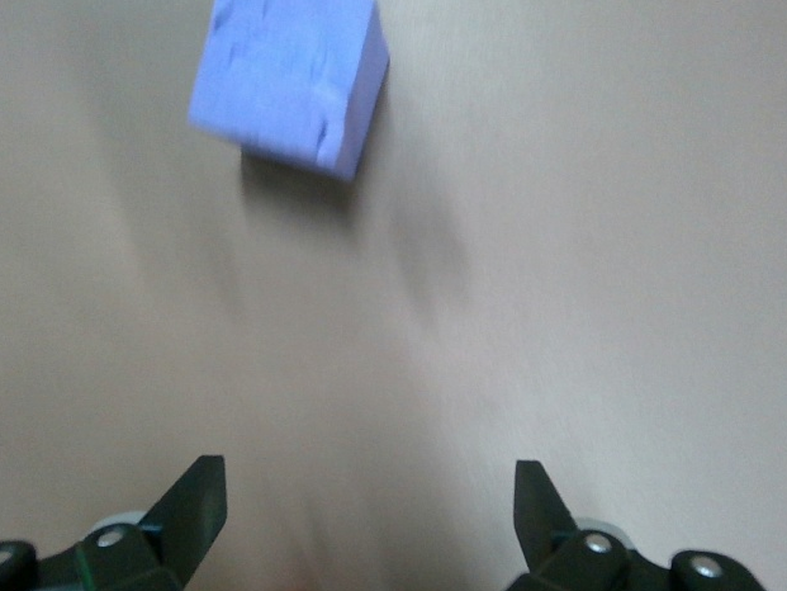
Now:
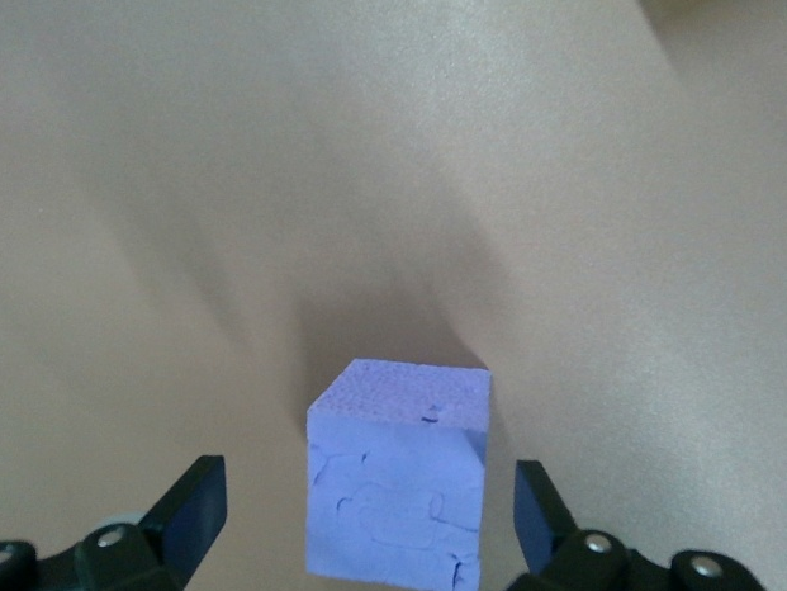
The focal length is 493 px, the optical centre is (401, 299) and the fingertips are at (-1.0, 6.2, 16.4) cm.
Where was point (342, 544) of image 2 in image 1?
[227, 91]
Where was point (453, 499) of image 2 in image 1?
[332, 49]
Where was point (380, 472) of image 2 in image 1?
[278, 20]
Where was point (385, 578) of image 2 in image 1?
[259, 130]
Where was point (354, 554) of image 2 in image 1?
[235, 102]
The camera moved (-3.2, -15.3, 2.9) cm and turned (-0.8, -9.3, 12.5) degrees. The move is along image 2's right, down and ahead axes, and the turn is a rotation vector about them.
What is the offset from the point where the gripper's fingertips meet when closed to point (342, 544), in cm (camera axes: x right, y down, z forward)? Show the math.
Same point in image 1: (227, 91)
Lens distortion: small
Corrected for the turn = (227, 91) rotated by (0.8, 9.3, -12.5) degrees = (272, 126)
Parallax in y = 126 - 544 = -418 px
Pixels from centre = 126 - 299 = -173 px
Depth = (focal length * move down - pixels from centre * move ahead) / parallax = (493 * (-15.3) - (-173) * 2.9) / (-418) = (-7542.9 - (-501.7)) / (-418) = -7041.2 / (-418) = 16.8 cm
Right of the camera = (x - centre x) * depth / focal length = (342 - 401) * 16.8 / 493 = -2.0 cm
Down from the camera = (y - centre y) * depth / focal length = (544 - 299) * 16.8 / 493 = 8.3 cm
From the fingertips = (right, down, depth) - fingertips = (-2.0, 8.3, 16.8) - (-1.0, 6.2, 16.4) = (-1.0, 2.1, 0.4) cm
Between the fingers? no
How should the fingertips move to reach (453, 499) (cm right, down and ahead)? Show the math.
Same point in image 1: (332, 49)
Lens distortion: small
Corrected for the turn = (332, 49) rotated by (0.8, 9.3, -12.5) degrees = (359, 57)
Parallax in y = 57 - 499 = -442 px
Pixels from centre = 57 - 299 = -242 px
Depth = (focal length * move down - pixels from centre * move ahead) / parallax = (493 * (-15.3) - (-242) * 2.9) / (-442) = (-7542.9 - (-701.8)) / (-442) = -6841.1 / (-442) = 15.5 cm
Right of the camera = (x - centre x) * depth / focal length = (453 - 401) * 15.5 / 493 = 1.6 cm
Down from the camera = (y - centre y) * depth / focal length = (499 - 299) * 15.5 / 493 = 6.3 cm
From the fingertips = (right, down, depth) - fingertips = (1.6, 6.3, 15.5) - (-1.0, 6.2, 16.4) = (2.6, 0.1, -0.9) cm
Between the fingers? maybe
